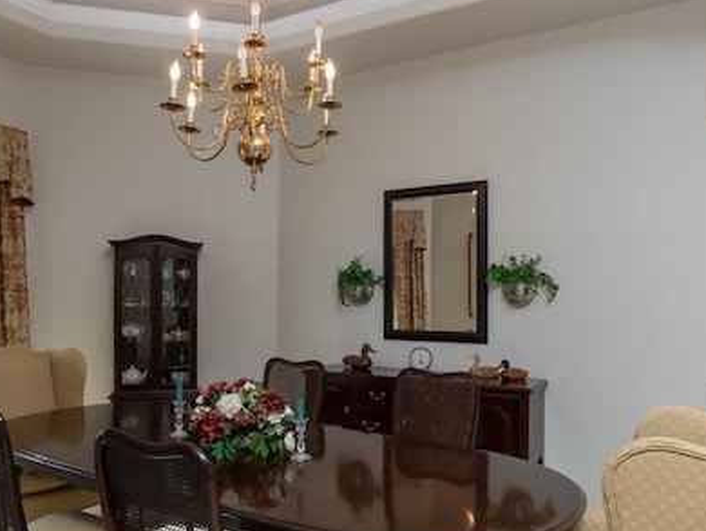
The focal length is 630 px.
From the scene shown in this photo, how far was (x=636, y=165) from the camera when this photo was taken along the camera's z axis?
3849 millimetres

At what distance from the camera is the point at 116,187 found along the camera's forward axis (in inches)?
186

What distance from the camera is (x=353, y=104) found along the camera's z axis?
4.86 m

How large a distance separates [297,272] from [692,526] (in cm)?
380

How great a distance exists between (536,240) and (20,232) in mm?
3473

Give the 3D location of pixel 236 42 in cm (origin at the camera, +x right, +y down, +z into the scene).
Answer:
(-81, -151, 443)

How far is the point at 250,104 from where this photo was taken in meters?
2.59

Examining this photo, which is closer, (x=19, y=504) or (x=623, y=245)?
(x=19, y=504)

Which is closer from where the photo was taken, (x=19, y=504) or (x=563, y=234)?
(x=19, y=504)

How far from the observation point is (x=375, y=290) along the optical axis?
4625 mm

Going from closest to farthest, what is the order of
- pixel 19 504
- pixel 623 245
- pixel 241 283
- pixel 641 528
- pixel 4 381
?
pixel 641 528, pixel 19 504, pixel 4 381, pixel 623 245, pixel 241 283

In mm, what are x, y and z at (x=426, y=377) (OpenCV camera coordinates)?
(338, 531, 2975)

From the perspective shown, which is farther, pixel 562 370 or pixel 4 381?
pixel 562 370

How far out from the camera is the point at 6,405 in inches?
121

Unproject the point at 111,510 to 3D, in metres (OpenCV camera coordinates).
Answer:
(-0.64, 0.65, 1.60)

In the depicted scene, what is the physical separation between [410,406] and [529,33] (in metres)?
2.55

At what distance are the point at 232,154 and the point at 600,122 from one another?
2618 millimetres

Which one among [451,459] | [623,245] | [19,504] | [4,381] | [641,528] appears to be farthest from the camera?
[623,245]

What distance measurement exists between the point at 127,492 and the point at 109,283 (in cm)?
335

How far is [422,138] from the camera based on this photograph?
4551mm

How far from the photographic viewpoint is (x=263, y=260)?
200 inches

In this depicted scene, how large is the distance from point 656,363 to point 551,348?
1.88 ft

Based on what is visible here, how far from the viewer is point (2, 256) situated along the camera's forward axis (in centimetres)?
417
